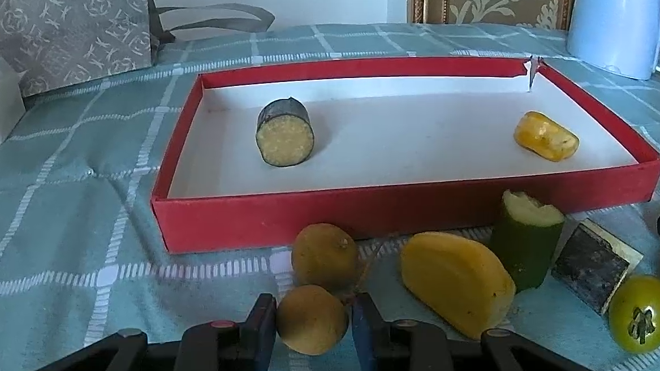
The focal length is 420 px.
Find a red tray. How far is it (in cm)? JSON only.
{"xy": [417, 149], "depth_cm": 28.6}
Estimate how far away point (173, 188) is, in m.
0.233
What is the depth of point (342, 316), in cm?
14.4
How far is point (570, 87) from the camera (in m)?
0.312
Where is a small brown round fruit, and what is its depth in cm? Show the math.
Location: (313, 320)
Endpoints: (281, 300), (339, 341)
Size in the image = sqrt((339 - 281)^2 + (341 - 300)^2) = 71 px
Actual size ≈ 2.5 cm
Distance = focal length * actual size / size in the image = 420 * 2.5 / 71 = 14.8 cm
